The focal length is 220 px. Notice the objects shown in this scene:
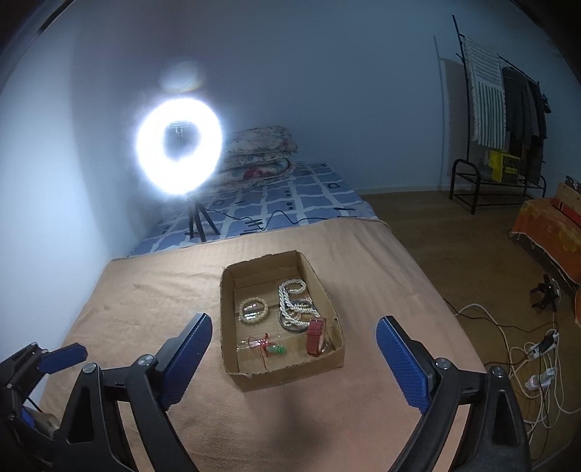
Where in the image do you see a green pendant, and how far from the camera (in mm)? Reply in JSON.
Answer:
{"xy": [268, 347], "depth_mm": 343}

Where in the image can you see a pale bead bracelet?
(254, 310)

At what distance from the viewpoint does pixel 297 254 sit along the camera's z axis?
48.2 cm

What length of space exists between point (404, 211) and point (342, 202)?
831 mm

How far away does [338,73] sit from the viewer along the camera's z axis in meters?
1.242

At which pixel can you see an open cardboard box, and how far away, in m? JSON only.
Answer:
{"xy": [287, 375], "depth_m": 0.275}

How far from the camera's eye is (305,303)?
0.428m

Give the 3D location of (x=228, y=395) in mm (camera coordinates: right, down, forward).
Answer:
(-97, 219, 284)

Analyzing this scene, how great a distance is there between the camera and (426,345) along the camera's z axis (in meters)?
0.308

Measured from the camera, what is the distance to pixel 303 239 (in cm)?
63.8

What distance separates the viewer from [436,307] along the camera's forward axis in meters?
0.370

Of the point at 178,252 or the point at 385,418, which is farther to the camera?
the point at 178,252

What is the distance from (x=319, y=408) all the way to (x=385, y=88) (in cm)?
196.4

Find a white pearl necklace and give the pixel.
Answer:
(296, 303)

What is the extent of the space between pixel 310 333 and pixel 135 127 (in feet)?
3.983

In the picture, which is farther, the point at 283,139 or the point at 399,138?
the point at 399,138

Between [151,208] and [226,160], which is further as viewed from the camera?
[226,160]

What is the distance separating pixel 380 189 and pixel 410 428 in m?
1.884

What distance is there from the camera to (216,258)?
614mm

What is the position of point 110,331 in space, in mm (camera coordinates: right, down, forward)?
(-456, 197, 401)

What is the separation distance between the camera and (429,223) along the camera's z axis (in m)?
1.293

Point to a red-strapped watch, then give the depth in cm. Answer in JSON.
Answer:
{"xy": [315, 336], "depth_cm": 30.1}

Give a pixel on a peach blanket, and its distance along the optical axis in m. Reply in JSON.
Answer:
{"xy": [145, 290], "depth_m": 0.528}
